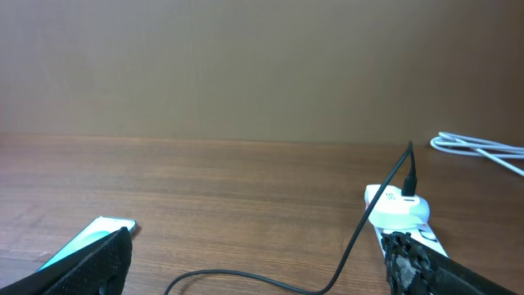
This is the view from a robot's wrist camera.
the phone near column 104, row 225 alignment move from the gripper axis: left by 8.7 inches, down by 7.3 inches
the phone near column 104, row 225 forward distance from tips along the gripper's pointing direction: 8.6 inches
